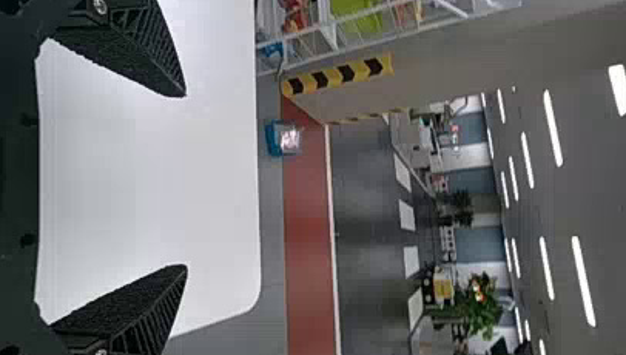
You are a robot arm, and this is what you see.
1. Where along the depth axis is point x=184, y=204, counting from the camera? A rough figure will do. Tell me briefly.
Maybe 0.4 meters.
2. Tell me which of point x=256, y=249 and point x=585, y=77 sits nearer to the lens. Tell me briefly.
Point x=256, y=249, it seems.
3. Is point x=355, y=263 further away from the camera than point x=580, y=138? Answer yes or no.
no
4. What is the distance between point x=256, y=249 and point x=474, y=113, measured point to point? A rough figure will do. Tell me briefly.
About 12.9 meters, straight-line.
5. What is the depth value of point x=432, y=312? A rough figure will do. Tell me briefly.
Its depth is about 7.7 meters.
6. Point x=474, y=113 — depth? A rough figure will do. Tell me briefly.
I'd estimate 11.8 meters.
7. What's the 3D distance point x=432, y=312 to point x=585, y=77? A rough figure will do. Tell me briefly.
Estimated: 5.7 meters.
